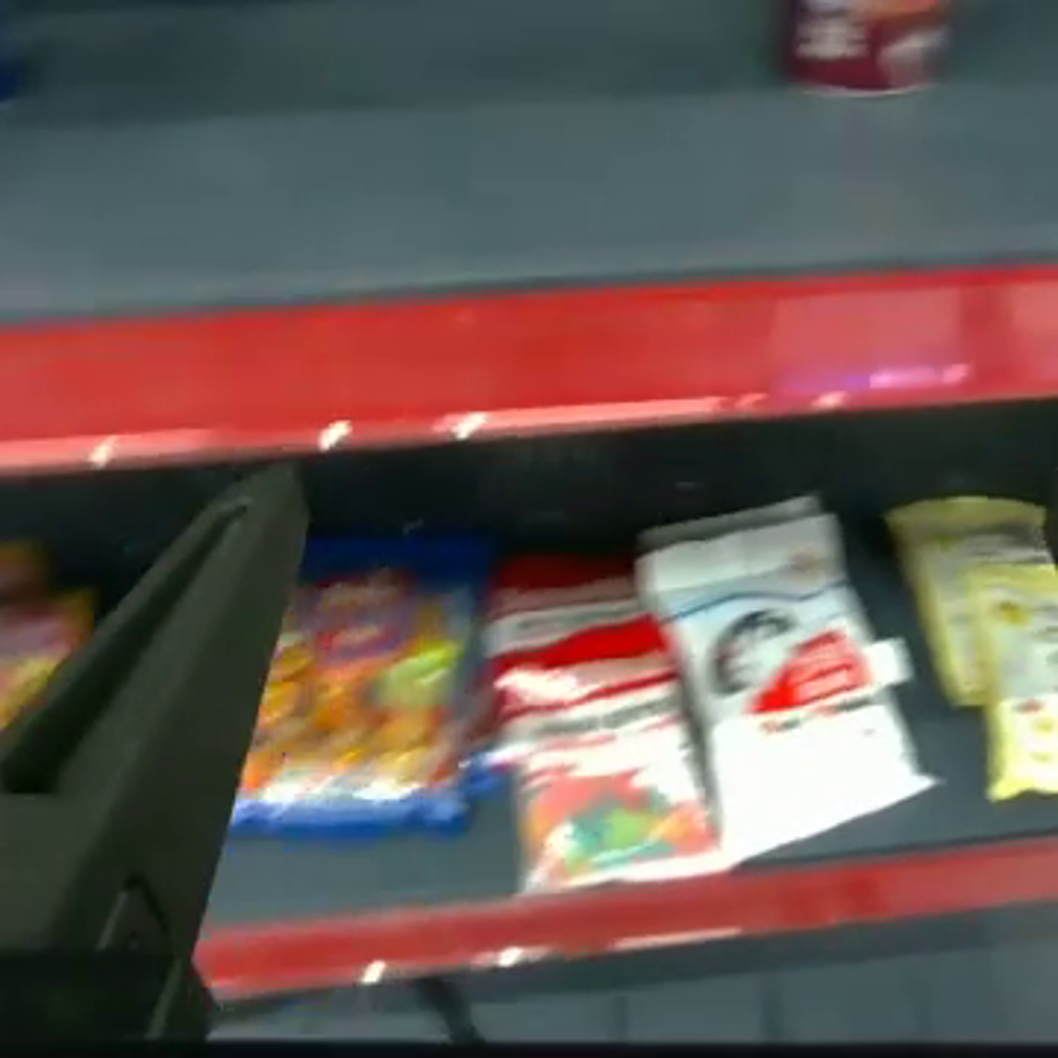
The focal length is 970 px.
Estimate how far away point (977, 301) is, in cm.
29.3
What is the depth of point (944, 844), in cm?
60.2
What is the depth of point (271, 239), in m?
0.305
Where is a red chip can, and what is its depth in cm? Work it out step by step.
Position in the image: (883, 45)
Endpoints: (786, 47), (941, 47)
Apparent size = 941 - 786 = 155 px
Actual size ~ 6.0 cm
Distance = focal length * actual size / apparent size = 970 * 6.0 / 155 = 37.5 cm
